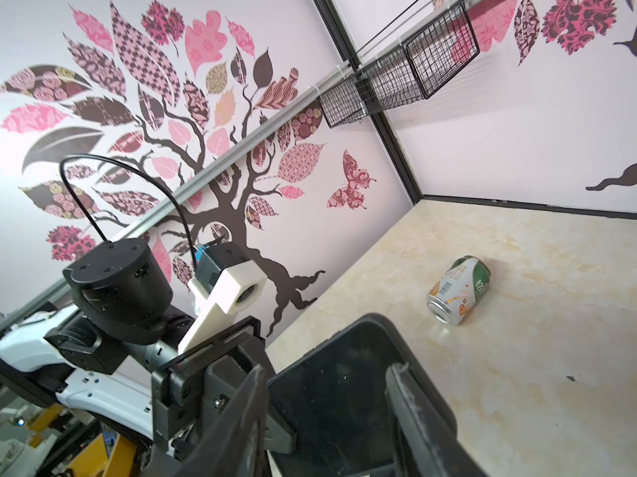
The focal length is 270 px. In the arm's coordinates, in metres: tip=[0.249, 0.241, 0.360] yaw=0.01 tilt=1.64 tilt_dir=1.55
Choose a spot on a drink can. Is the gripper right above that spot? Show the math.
Drink can: pixel (460, 287)
Spot straight below the gripper: below the picture
Error right in the picture ≈ 0.112 m
Error up in the picture ≈ 0.317 m
Picture right, in the arm's axes = (cos(yaw), sin(yaw)) = (cos(0.01), sin(0.01)) = (1.000, 0.010)
Picture up, in the arm's axes = (-sin(yaw), cos(yaw)) = (-0.010, 1.000)
Move = error right × picture right + error up × picture up = 0.112 × (1.000, 0.010) + 0.317 × (-0.010, 1.000) = (0.109, 0.318) m
New position = tip + move = (0.249, 0.241) + (0.109, 0.318) = (0.358, 0.559) m
Distance to move = √(0.109² + 0.318²) = 0.336 m
Lined up (within 0.02 m)? 0.336 ≥ 0.02, so no
